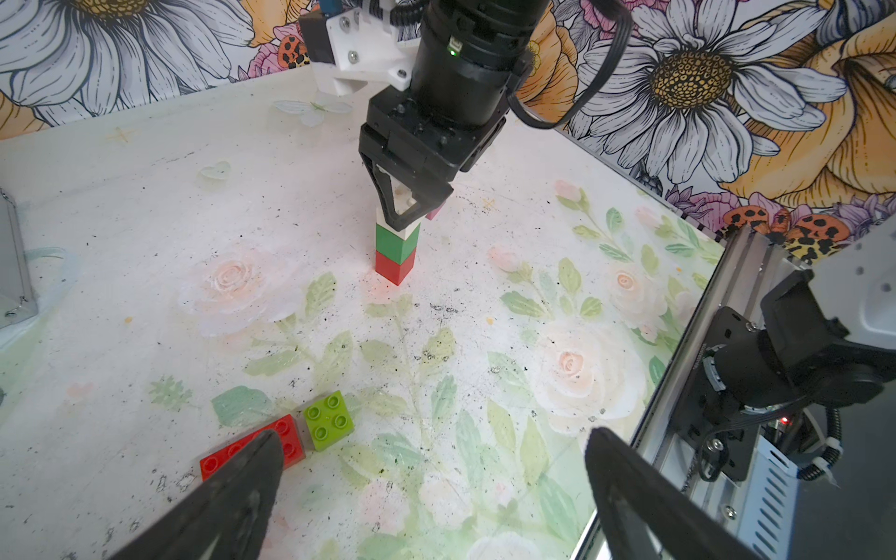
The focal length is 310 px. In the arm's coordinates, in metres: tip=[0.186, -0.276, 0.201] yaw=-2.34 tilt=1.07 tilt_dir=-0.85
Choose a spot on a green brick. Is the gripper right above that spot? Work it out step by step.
Green brick: pixel (328, 418)
Where the gripper would land: (402, 479)
Gap right in the image ≈ -0.062 m
Gap up in the image ≈ 0.037 m
Image right, in the arm's axes = (cos(yaw), sin(yaw)) = (cos(-2.34), sin(-2.34)) = (-0.696, -0.718)
Image up, in the arm's axes = (-sin(yaw), cos(yaw)) = (0.718, -0.696)
Move = gap right × image right + gap up × image up = -0.062 × (-0.696, -0.718) + 0.037 × (0.718, -0.696) = (0.070, 0.019) m
New position = tip + move = (0.186, -0.276) + (0.070, 0.019) = (0.256, -0.257) m
Distance to move = √(0.070² + 0.019²) = 0.073 m
Lined up (within 0.02 m)? 0.073 ≥ 0.02, so no
